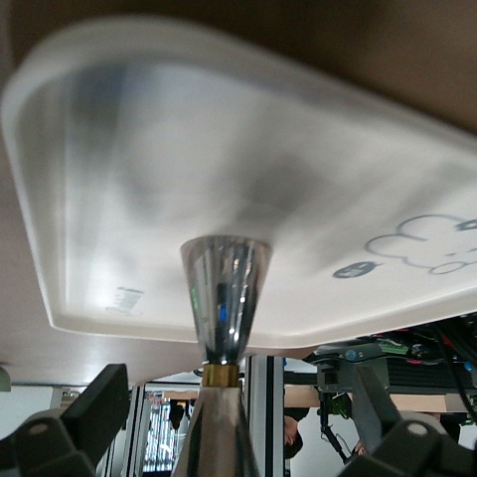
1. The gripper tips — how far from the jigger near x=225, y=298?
About 1.6 in.
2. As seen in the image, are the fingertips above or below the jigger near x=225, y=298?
Below.
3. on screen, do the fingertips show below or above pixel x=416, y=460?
Above.
